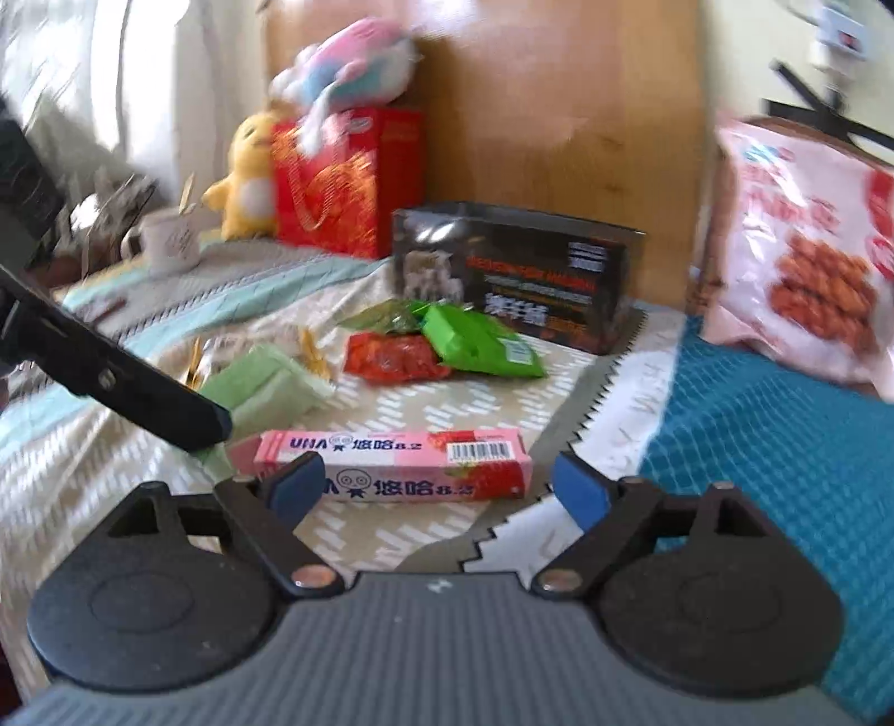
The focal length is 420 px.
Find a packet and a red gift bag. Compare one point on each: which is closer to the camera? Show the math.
Packet: at (467, 339), depth ≈ 24.0 cm
Red gift bag: at (336, 200), depth ≈ 50.6 cm
Comparison: 24.0 < 50.6
Closer to the camera: packet
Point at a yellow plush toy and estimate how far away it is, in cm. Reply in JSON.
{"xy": [243, 195], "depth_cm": 57.1}
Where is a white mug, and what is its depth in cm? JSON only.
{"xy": [169, 240], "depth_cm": 46.1}
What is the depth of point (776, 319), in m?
0.253
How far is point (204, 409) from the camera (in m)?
0.166
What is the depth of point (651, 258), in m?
0.423
